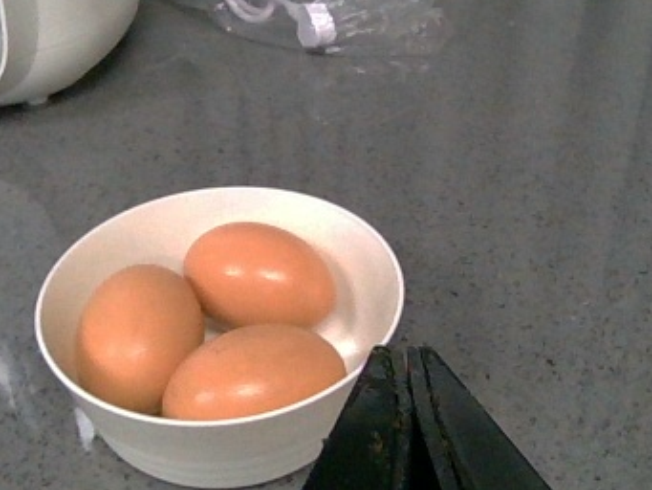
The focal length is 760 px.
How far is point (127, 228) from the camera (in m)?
0.283
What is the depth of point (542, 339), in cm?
29.5
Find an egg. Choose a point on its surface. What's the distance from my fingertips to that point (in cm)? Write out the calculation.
Where the fingertips would meet: pixel (382, 368), depth ~ 10.0 cm
Egg: pixel (259, 368), depth ~ 22.3 cm
Ahead = object depth - fingertip depth = 22.3 - 10.0 = 12.3 cm
Right of the fingertips ~ -2.7 cm
Down from the fingertips ~ 2.8 cm
Distance = sqrt(ahead**2 + right**2 + down**2) = sqrt(12.3**2 + (-2.7)**2 + 2.8**2) = 12.9 cm
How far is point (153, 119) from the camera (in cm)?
46.3
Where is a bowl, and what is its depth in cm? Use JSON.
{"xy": [264, 446], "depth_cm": 21.6}
